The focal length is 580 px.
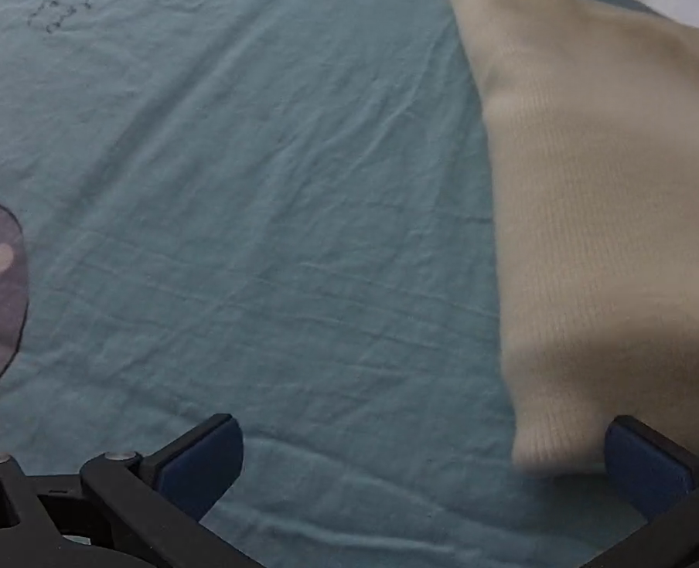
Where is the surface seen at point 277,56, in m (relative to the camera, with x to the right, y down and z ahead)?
(-0.038, -0.113, 0.269)

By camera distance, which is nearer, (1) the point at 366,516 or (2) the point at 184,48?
(1) the point at 366,516

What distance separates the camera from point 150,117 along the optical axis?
0.790 feet

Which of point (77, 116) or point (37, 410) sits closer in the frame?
point (37, 410)

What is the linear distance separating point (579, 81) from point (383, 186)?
0.09 metres

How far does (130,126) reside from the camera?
23.7 cm

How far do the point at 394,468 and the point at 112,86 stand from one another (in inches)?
8.58

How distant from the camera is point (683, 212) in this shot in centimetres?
16.4

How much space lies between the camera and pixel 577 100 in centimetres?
20.0

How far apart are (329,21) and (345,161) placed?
0.362 feet

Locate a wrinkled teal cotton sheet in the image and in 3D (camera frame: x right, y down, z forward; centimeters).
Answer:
(233, 94), at (-5.5, -8.6, 25.1)

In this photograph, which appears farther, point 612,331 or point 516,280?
point 516,280

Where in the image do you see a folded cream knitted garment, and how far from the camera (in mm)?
[690,234], 159 mm

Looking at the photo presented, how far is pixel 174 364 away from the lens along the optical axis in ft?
0.58

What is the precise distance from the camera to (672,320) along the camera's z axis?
0.14m

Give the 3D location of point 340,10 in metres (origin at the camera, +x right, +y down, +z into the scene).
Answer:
(-0.008, -0.153, 0.297)

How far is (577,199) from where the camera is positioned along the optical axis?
0.556 feet

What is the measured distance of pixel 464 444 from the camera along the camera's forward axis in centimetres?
16.6

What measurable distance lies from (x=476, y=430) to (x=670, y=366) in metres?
0.06
